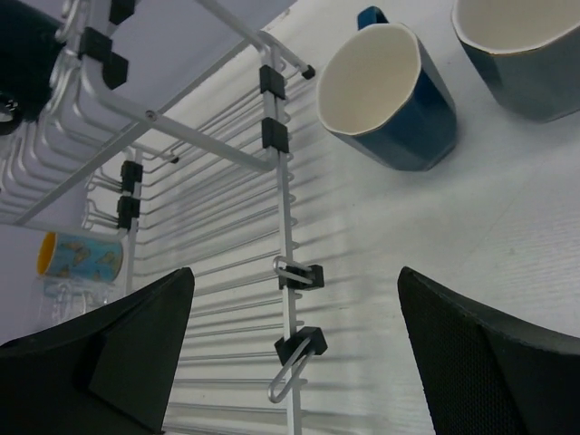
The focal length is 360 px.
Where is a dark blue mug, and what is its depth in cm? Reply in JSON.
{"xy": [385, 95], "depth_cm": 23.4}
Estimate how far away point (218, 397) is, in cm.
42.2
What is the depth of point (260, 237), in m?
0.43
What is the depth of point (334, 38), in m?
0.43
